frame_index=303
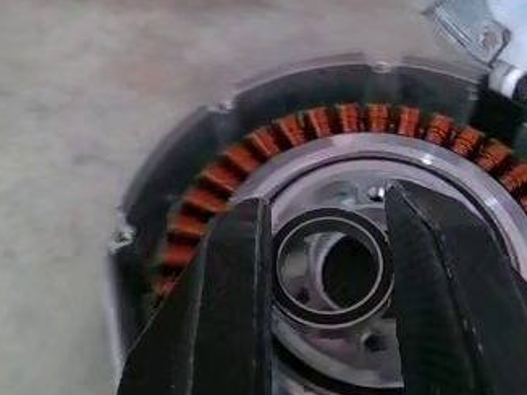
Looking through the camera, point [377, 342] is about 10.2 cm away.
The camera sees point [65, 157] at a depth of 13.9 cm.
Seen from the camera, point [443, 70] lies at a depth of 11.5 cm.
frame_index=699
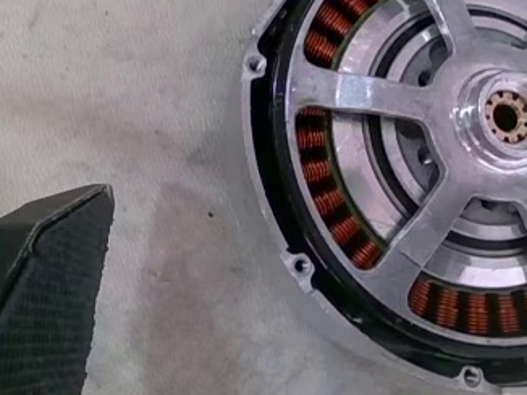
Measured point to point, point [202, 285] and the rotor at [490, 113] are 6.6 cm apart.
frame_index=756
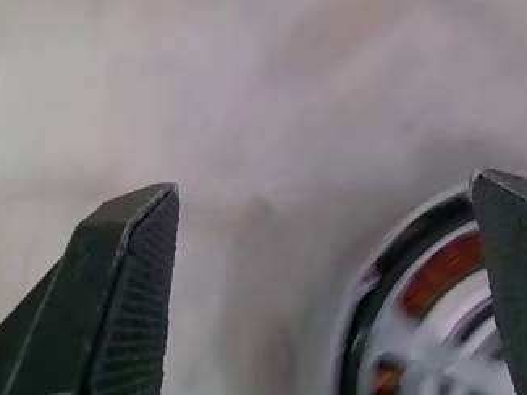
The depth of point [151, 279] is 8.5 cm.
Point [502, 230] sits 9.2 cm from the camera.
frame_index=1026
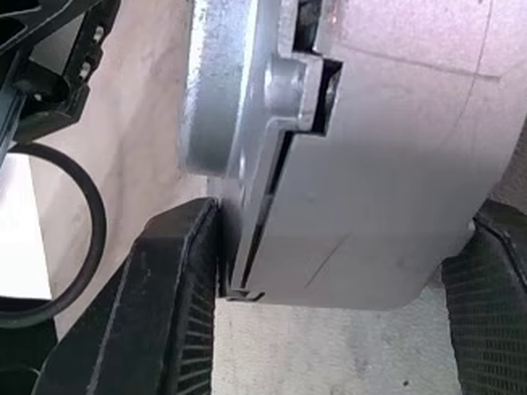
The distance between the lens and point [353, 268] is 8.4 cm.
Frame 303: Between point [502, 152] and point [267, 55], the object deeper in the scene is point [267, 55].
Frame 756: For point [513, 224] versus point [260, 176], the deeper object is point [260, 176].
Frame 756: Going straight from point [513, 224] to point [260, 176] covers 7.8 cm.
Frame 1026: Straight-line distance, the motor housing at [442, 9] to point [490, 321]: 3.6 cm.
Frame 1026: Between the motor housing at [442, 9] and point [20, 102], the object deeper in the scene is point [20, 102].
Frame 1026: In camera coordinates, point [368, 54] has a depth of 6.8 cm.
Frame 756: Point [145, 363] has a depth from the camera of 8.0 cm.
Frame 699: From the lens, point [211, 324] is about 12.3 cm away.
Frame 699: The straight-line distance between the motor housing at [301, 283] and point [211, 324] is 2.1 cm.
